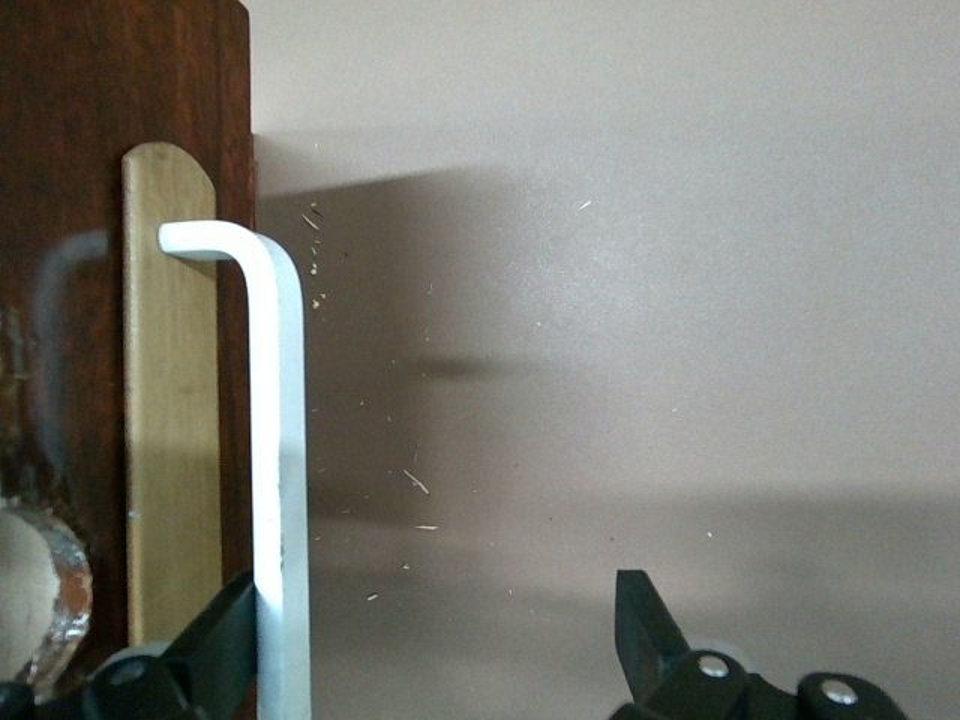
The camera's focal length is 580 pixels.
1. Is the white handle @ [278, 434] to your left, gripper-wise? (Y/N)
Y.
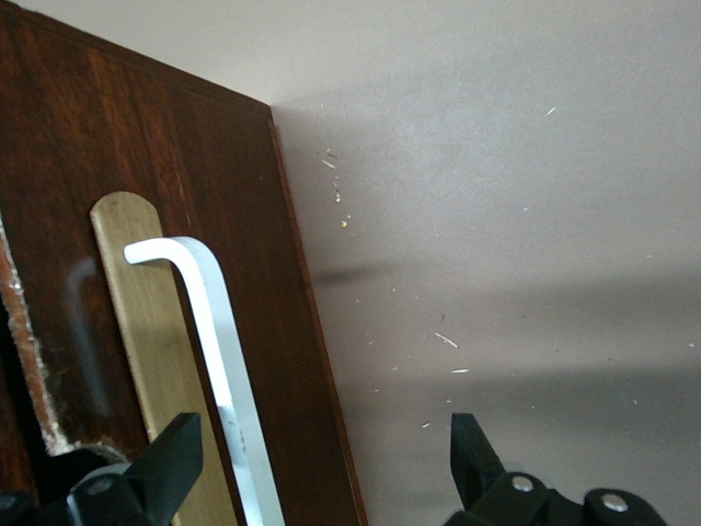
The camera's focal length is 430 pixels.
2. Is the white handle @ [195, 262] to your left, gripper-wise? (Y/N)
Y.
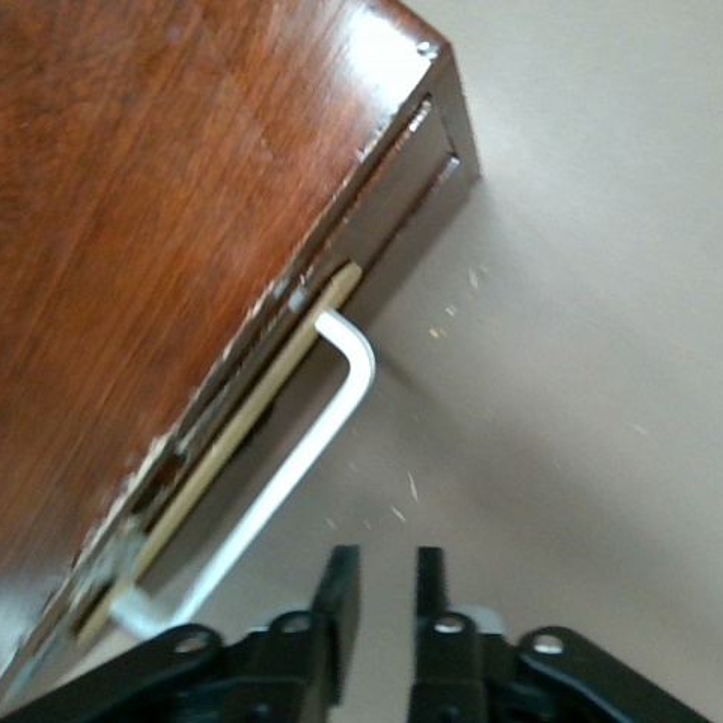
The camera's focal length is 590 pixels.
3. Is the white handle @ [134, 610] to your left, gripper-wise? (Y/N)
Y.
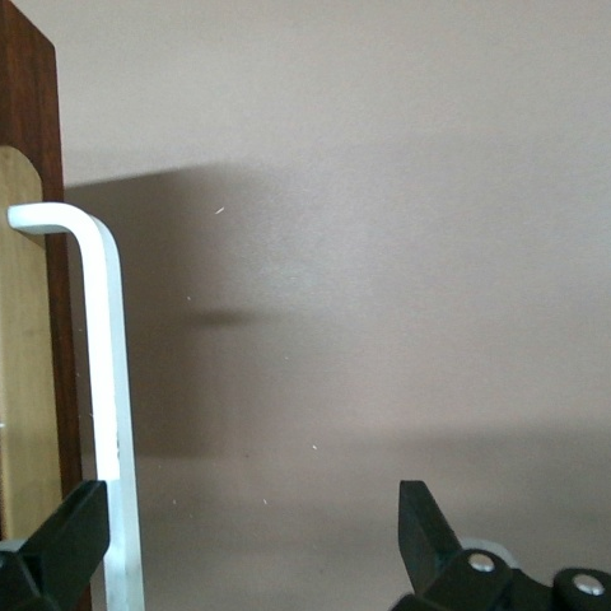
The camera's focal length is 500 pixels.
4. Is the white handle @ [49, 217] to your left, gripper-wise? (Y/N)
Y.
